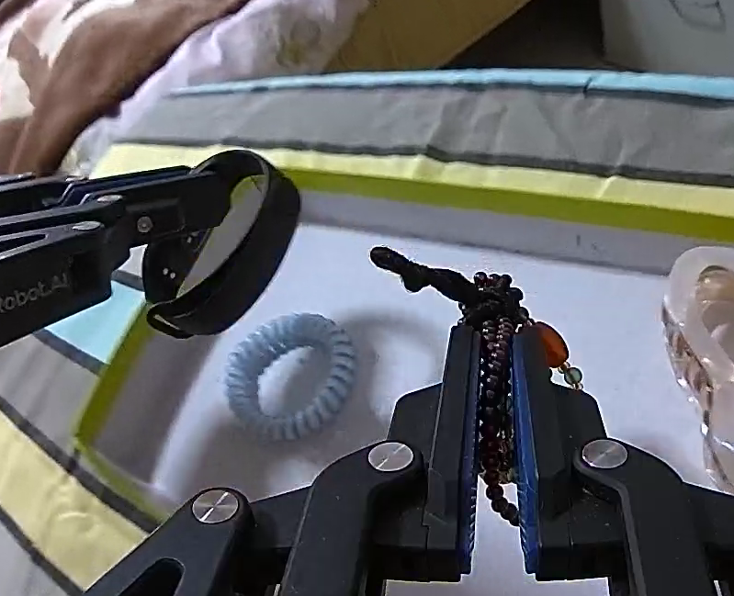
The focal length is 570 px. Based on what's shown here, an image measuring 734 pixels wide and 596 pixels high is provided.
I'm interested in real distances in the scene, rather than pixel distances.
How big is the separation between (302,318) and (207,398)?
0.183 ft

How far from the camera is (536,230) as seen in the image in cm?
20.2

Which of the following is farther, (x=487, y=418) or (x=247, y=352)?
(x=247, y=352)

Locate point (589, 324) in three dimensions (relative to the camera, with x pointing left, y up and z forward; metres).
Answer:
(-0.077, -0.011, 0.189)

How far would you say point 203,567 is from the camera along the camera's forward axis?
0.063 m

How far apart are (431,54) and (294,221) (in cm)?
66.4

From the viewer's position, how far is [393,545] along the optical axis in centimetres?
7.0

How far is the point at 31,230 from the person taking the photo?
0.404 feet

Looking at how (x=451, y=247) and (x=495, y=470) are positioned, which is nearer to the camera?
(x=495, y=470)

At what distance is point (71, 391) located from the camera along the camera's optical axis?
0.269 m

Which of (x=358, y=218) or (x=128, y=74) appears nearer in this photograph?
(x=358, y=218)

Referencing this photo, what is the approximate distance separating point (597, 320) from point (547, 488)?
127 mm

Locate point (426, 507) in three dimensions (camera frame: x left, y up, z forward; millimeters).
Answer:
(-7, -30, 76)

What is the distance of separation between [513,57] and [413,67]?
1.432ft

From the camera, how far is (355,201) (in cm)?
24.1

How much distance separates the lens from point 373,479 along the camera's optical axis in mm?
79

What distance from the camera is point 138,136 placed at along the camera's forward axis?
392 mm
